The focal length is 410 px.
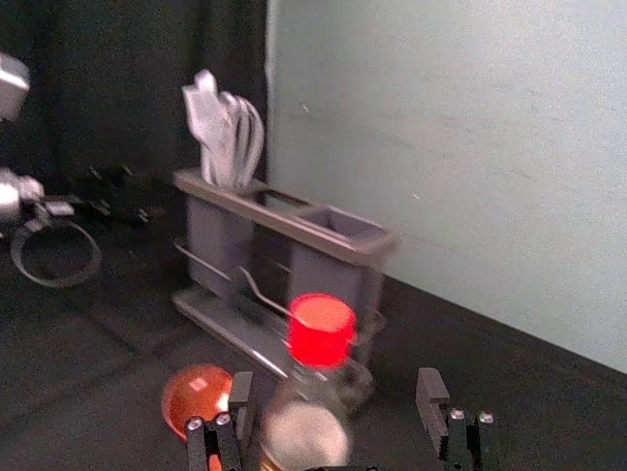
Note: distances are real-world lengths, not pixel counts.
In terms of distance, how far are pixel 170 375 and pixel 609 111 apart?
72.1cm

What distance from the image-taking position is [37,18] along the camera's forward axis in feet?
2.343

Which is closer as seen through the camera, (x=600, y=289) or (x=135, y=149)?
(x=600, y=289)

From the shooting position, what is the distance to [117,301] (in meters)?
0.476

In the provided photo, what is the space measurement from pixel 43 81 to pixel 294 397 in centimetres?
84.3

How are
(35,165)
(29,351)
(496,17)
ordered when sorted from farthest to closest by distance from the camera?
(35,165)
(496,17)
(29,351)

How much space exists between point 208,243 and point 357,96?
59.2 cm

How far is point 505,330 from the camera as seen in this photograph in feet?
1.655

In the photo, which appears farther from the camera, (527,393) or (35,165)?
(35,165)

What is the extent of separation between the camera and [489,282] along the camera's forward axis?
81.9cm

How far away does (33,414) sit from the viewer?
32.8 centimetres

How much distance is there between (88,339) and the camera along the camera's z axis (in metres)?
0.411

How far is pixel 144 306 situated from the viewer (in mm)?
471

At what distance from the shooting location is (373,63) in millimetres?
838

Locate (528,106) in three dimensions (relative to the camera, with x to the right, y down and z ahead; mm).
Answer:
(367, -220, 693)

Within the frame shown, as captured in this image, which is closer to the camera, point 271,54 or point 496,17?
point 496,17

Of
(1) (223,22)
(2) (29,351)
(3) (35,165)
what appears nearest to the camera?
(2) (29,351)

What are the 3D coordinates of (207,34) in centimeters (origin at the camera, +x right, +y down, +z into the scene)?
(-23.8, -44.9, 89.7)

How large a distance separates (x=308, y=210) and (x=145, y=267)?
12.15 inches

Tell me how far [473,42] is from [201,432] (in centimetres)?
78.2

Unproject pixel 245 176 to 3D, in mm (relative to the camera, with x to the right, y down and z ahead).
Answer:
(-68, -59, 405)

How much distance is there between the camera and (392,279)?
591 mm

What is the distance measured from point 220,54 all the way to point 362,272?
31.20 inches
